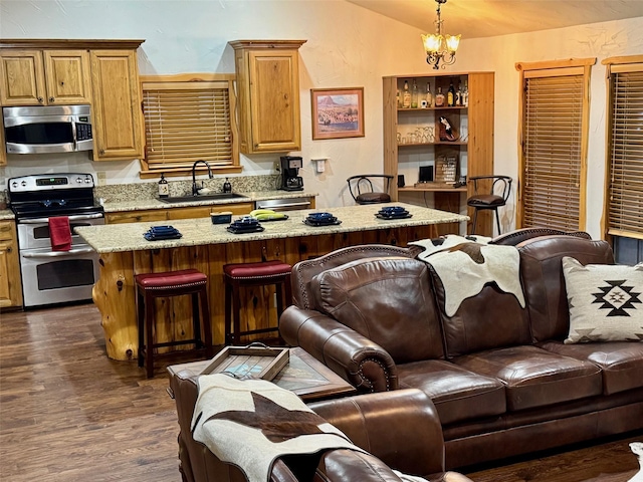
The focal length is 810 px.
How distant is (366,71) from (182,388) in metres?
6.29

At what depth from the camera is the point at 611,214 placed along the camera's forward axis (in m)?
7.05

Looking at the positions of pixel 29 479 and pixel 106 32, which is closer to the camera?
pixel 29 479

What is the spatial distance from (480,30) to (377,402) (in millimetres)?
6247

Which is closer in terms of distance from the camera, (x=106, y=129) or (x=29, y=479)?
(x=29, y=479)

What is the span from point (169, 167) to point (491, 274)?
455 centimetres

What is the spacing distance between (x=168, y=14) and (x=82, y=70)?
3.63 feet

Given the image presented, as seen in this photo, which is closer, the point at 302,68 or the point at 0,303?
the point at 0,303

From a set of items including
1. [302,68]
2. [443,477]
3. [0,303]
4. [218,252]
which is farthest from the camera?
[302,68]

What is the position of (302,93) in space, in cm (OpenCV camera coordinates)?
(-20, -155, 852)

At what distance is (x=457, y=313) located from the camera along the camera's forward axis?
416 centimetres

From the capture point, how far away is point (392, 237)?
6.20 metres

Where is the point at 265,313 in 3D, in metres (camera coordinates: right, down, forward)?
(-0.41, 0.54, 5.96)

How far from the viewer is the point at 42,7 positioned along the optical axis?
737cm

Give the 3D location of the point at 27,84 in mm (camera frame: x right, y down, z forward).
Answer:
(-2568, -1365, 7086)

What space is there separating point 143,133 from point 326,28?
2293mm

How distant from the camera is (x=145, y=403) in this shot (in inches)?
189

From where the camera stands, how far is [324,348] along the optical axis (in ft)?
11.9

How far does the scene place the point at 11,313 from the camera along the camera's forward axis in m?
7.13

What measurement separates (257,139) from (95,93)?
1605 millimetres

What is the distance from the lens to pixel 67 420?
458cm

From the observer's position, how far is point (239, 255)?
5797mm

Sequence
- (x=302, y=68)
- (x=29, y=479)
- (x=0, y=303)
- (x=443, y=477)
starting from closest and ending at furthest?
(x=443, y=477) → (x=29, y=479) → (x=0, y=303) → (x=302, y=68)
